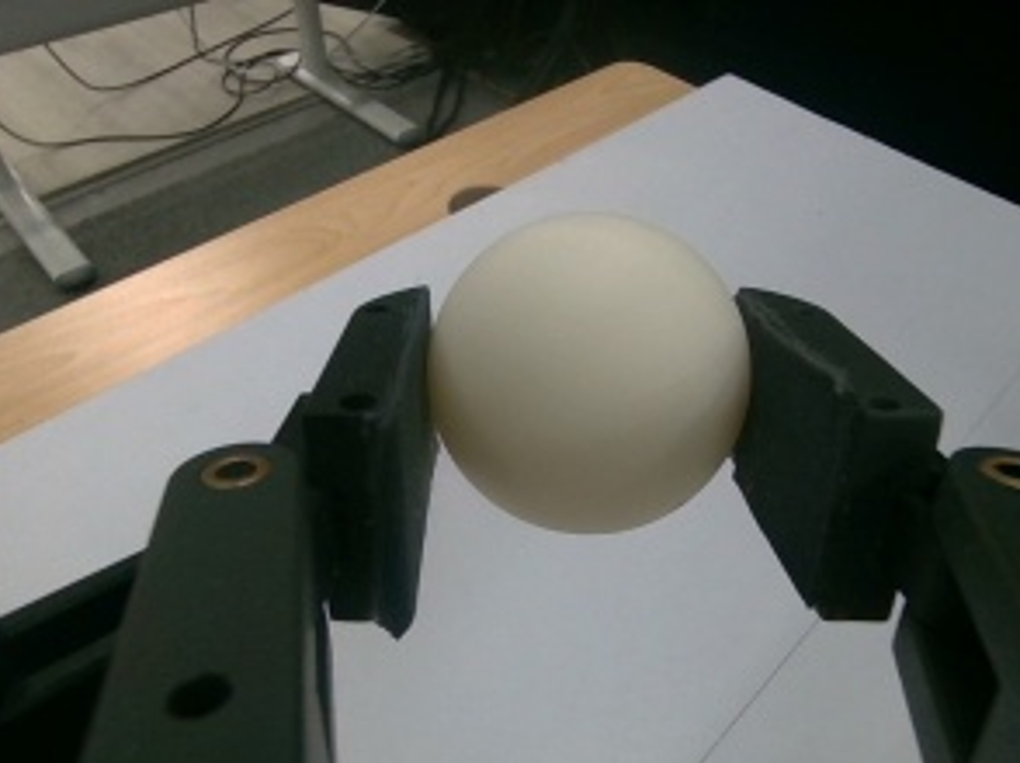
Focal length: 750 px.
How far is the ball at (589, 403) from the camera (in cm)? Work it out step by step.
True span: about 4.5 cm
Edge pixels: (589, 213), (589, 532)
Span in pixels = 532 - 213 = 319 px
Depth = focal length * true span / span in pixels = 750 * 4.5 / 319 = 10.6 cm
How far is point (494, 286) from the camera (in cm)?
10.2
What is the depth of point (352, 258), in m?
0.464
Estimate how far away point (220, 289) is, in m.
0.439
